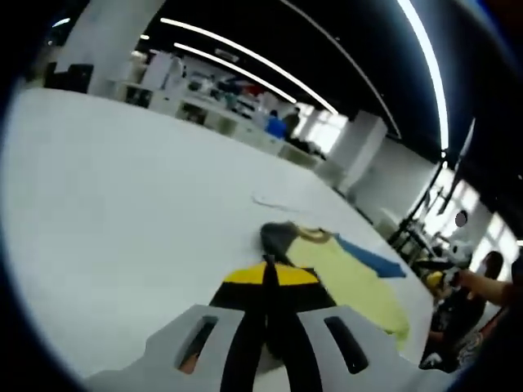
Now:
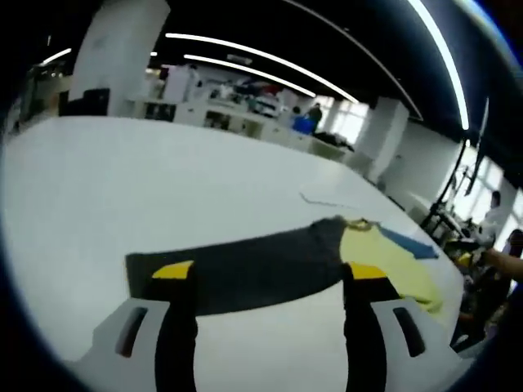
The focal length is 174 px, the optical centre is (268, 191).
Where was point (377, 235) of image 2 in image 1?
[336, 248]
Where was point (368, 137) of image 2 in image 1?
[342, 148]
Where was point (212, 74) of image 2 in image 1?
[198, 67]
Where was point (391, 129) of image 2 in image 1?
[367, 143]
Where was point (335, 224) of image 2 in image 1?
[283, 231]
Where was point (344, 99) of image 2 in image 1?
[324, 109]
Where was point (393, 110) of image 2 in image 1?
[372, 125]
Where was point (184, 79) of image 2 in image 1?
[166, 67]
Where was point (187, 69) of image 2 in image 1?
[171, 56]
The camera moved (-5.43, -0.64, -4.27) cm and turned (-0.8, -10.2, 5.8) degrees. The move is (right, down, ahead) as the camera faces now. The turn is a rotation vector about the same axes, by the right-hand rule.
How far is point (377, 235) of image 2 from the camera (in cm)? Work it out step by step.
Match in image 1: (336, 248)
Lens distortion: too large to triangulate
Depth by eye ≈ 39.9 cm
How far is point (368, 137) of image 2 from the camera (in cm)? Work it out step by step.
Match in image 1: (342, 148)
Lens distortion: too large to triangulate
Depth by eye ≈ 382.4 cm
